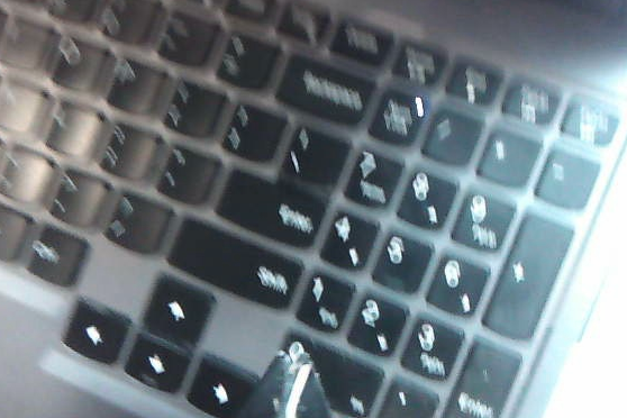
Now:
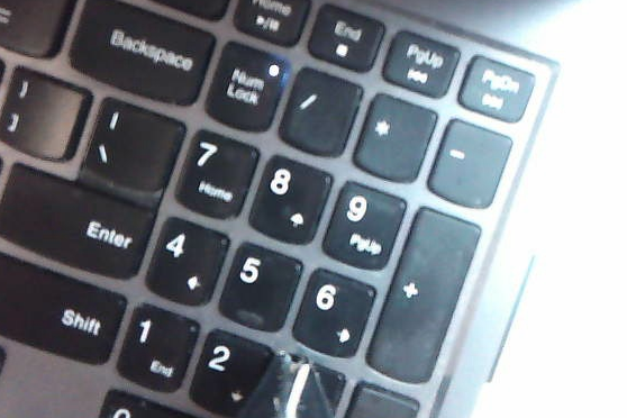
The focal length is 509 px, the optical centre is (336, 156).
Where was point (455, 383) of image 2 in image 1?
[551, 342]
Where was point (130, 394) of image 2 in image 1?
[303, 333]
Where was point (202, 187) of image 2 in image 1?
[362, 184]
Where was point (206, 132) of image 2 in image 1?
[367, 147]
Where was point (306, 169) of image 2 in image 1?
[439, 175]
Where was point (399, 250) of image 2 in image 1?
[510, 238]
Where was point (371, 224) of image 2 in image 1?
[488, 217]
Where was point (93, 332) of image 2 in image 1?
[281, 286]
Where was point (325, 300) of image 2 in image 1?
[451, 274]
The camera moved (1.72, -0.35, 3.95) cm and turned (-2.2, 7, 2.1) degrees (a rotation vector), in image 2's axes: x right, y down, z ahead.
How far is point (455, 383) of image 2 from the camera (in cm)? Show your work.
Same point in image 1: (551, 342)
Lens distortion: small
Corrected for the turn = (551, 342) rotated by (2.2, -7, -2.1) degrees = (485, 306)
Disparity in y = 306 − 383 = -77 px
Pixels from centre = 306 − 156 = 150 px
Depth = (focal length × move down − pixels from centre × move ahead) / disparity = (509 × (-0.35) − 150 × 3.95) / (-77) = (-178.15 − 592.5) / (-77) = -770.65 / (-77) = 10.0 cm
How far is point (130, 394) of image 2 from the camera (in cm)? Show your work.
Same point in image 1: (303, 333)
Lens distortion: small
Corrected for the turn = (303, 333) rotated by (2.2, -7, -2.1) degrees = (247, 316)
Disparity in x = 247 − 130 = 117 px
Pixels from centre = 247 − 336 = -89 px
Depth = (focal length × move right − pixels from centre × move ahead) / disparity = (509 × 1.72 − (-89) × 3.95) / 117 = (875.48 − (-351.55)) / 117 = 1227.03 / 117 = 10.5 cm
